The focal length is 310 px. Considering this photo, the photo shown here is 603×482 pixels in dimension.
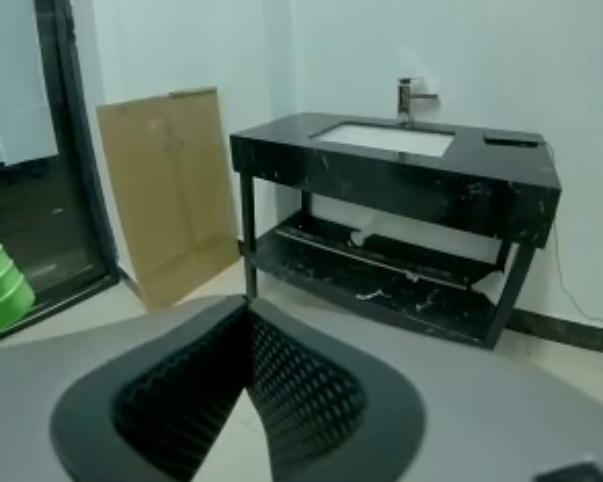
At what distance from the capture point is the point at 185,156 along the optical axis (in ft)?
4.22

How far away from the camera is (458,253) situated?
124.8 cm

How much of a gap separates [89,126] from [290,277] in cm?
109.3

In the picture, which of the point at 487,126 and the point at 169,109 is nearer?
the point at 487,126

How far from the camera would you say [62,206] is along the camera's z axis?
1222 mm

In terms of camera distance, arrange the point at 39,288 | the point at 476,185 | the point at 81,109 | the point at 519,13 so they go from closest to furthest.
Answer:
1. the point at 476,185
2. the point at 519,13
3. the point at 81,109
4. the point at 39,288

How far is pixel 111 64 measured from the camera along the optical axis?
2.860ft

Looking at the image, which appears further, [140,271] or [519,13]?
[140,271]

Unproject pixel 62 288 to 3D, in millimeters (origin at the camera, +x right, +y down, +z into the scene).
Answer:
(-1167, 308, 1327)

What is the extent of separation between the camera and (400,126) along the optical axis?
3.494 feet

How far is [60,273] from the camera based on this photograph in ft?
4.39

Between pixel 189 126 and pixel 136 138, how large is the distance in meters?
0.27

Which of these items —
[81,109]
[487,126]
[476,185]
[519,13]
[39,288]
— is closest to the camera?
[476,185]

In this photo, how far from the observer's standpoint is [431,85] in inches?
39.87

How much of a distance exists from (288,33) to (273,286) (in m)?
1.23

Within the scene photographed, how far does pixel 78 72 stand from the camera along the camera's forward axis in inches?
38.85

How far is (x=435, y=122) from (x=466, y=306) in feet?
2.13

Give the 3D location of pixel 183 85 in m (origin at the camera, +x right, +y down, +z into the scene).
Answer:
(-0.513, -0.666, 1.163)

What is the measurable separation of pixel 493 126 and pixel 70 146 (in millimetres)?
1756

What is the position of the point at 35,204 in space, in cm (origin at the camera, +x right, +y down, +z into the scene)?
(-119.5, -9.4, 111.2)

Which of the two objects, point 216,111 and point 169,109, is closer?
point 169,109

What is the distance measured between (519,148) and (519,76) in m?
0.29

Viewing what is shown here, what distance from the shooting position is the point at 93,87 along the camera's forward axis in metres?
0.94
